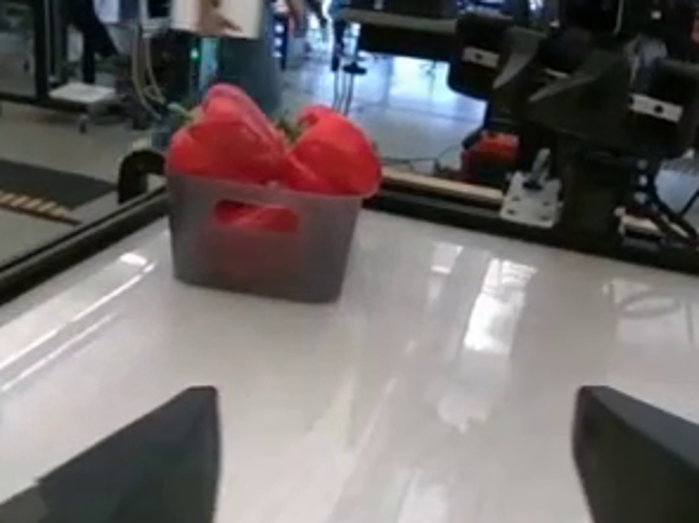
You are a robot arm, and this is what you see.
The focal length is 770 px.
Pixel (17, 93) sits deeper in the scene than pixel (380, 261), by 409.2 cm.
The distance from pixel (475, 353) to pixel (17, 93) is 486.7 cm.
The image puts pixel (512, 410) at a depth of 45.6 cm.
